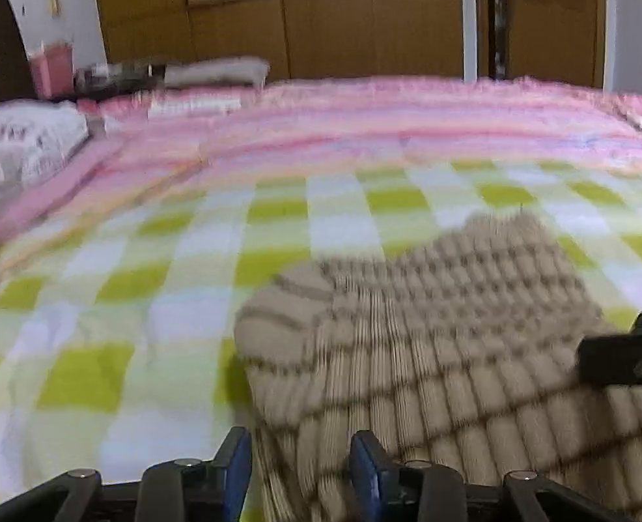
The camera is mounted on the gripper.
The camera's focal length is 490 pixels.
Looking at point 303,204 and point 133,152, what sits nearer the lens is point 303,204.
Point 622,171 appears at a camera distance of 55.7 centimeters.
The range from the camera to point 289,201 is 48.0 centimeters.
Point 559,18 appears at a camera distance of 238.8 centimeters.
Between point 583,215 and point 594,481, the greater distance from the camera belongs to point 583,215.
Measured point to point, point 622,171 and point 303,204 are 43.6 centimeters apart.
